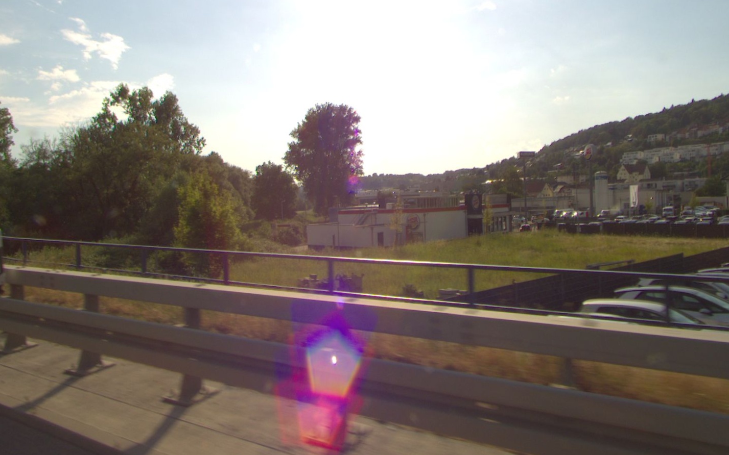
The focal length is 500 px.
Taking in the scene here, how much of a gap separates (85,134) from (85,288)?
76.1m

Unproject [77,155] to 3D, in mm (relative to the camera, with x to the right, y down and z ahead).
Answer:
(-41895, -10022, 71006)

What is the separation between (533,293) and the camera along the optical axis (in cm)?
1555

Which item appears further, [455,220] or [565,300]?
[455,220]

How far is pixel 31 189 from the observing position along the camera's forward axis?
6689 cm

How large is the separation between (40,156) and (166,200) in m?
36.2

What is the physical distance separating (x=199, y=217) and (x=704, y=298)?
1507 centimetres

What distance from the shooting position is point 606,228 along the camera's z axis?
6366 centimetres

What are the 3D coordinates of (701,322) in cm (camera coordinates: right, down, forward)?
(866, 235, 1343)

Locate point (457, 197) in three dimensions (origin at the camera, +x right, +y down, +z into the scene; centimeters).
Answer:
(1246, -387, 6747)

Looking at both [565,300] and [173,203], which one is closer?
[565,300]

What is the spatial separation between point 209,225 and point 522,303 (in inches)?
384

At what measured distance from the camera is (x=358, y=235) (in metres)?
56.3

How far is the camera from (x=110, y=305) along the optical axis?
271 inches

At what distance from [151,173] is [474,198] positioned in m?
44.9

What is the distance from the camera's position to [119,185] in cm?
7233

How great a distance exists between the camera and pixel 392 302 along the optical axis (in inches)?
789

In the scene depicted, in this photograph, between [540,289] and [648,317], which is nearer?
[648,317]

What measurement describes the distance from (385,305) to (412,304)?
313cm

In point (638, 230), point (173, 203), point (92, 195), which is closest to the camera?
point (173, 203)

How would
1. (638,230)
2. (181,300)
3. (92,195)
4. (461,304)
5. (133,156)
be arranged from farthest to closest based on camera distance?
(92,195) → (133,156) → (638,230) → (181,300) → (461,304)

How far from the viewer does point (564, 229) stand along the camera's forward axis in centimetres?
6797

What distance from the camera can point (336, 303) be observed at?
731 inches
